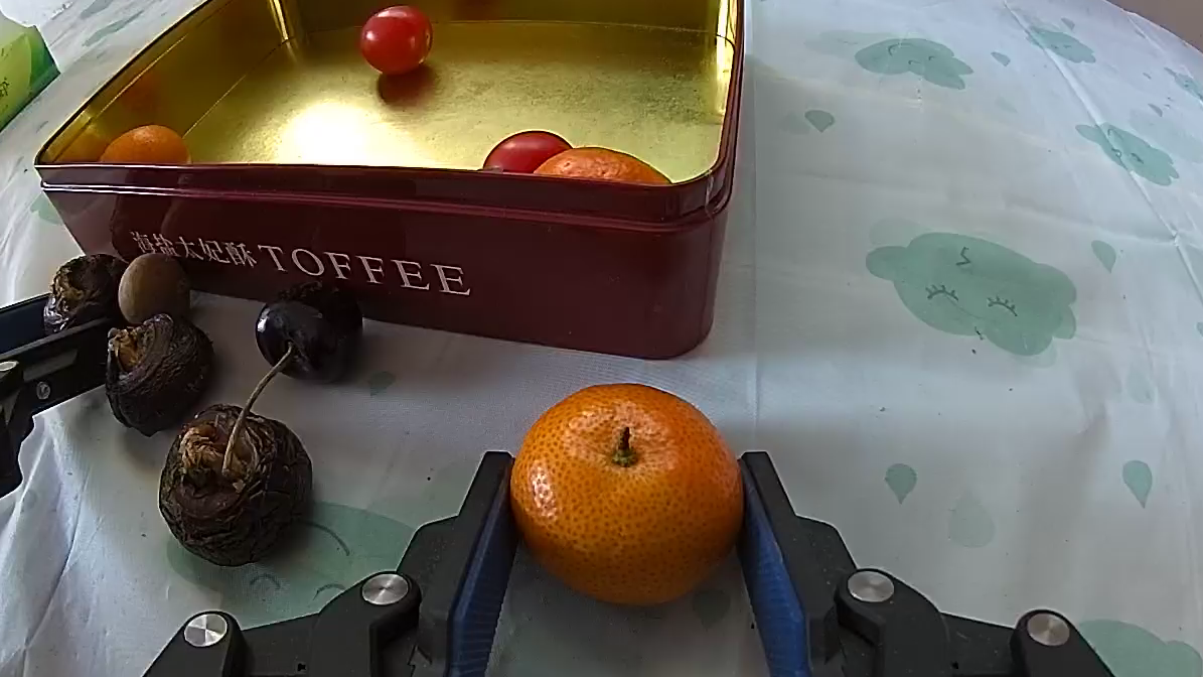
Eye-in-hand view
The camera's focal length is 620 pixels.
the tangerine at pixel <625, 482> width estimate: 0.04 m.
which farther the tangerine at pixel <625, 482> or the mandarin at pixel <150, 145>: The mandarin.
depth to the tomato at pixel <396, 40>: 0.22 m.
Euclidean the mandarin at pixel <150, 145>–the tangerine at pixel <625, 482>: 0.21 m.
